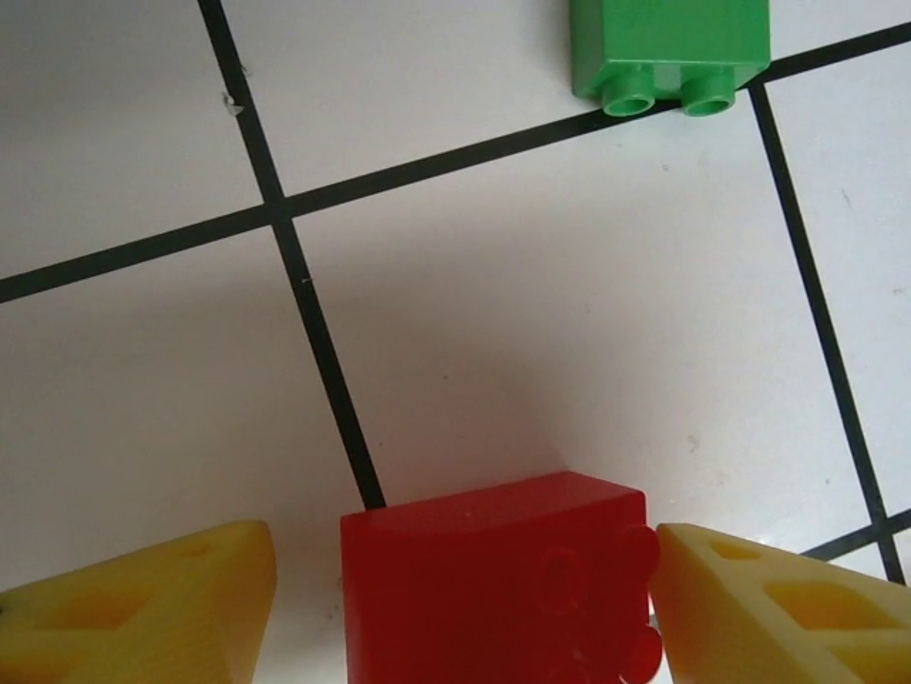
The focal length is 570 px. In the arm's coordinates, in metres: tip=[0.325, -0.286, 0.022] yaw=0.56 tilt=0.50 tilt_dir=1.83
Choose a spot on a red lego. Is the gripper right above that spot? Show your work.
Red lego: pixel (491, 586)
Where the gripper would land: (461, 550)
Error right in the image: about 0.002 m
Error up in the image: about 0.000 m
Image right, in the arm's axes = (cos(yaw), sin(yaw)) = (cos(0.56), sin(0.56)) = (0.847, 0.531)
Image up, in the arm's axes = (-sin(yaw), cos(yaw)) = (-0.531, 0.847)
Move = error right * image right + error up * image up = 0.002 * (0.847, 0.531) + 0.000 * (-0.531, 0.847) = (0.002, 0.001) m
Goal = tip + move = (0.325, -0.286) + (0.002, 0.001) = (0.327, -0.285) m
Length of the move = sqrt(0.002^2 + 0.001^2) = 0.002 m
Lined up (within 0.02 m)? 0.002 < 0.02, so yes
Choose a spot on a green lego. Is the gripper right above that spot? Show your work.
Green lego: pixel (671, 49)
Where the gripper would land: (461, 550)
Error right in the image: about 0.037 m
Error up in the image: about 0.085 m
Image right, in the arm's axes = (cos(yaw), sin(yaw)) = (cos(0.56), sin(0.56)) = (0.847, 0.531)
Image up, in the arm's axes = (-sin(yaw), cos(yaw)) = (-0.531, 0.847)
Move = error right * image right + error up * image up = 0.037 * (0.847, 0.531) + 0.085 * (-0.531, 0.847) = (-0.014, 0.092) m
Goal = tip + move = (0.325, -0.286) + (-0.014, 0.092) = (0.311, -0.194) m
Length of the move = sqrt((-0.014)^2 + 0.092^2) = 0.093 m
Lined up (within 0.02 m)? 0.093 >= 0.02, so no
